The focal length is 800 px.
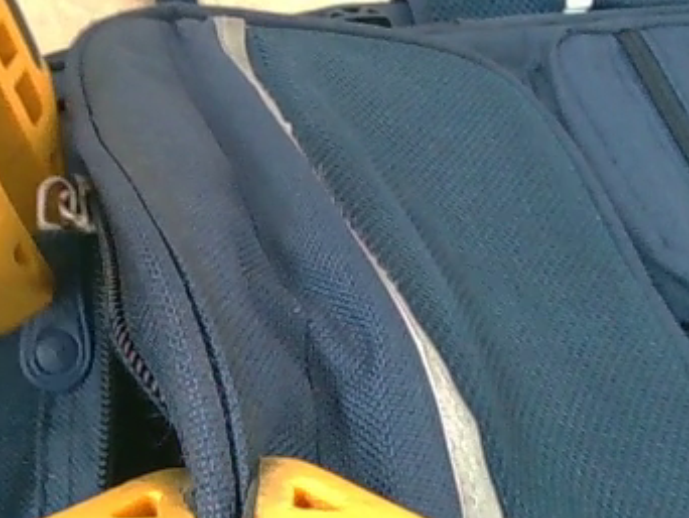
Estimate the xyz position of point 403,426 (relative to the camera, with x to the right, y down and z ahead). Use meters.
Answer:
(0.009, 0.028, 0.136)

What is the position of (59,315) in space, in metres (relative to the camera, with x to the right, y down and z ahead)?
(-0.051, 0.010, 0.139)

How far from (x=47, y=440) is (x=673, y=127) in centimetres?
22.5

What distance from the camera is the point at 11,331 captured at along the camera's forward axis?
5.57 inches

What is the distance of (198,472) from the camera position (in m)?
0.083

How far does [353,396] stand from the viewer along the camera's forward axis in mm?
139

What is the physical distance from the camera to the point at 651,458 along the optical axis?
19.3cm

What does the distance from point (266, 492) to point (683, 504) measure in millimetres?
136

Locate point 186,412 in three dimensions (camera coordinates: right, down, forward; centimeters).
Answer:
(-1.8, 1.7, 9.0)

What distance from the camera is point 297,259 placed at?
0.154 meters

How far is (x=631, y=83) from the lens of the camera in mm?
285

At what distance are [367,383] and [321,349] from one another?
11mm

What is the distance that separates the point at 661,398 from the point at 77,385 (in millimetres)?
140

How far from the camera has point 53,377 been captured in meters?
0.137

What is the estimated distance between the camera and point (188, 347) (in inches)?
3.82

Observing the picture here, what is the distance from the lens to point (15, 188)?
145 millimetres

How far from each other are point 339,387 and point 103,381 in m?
0.041
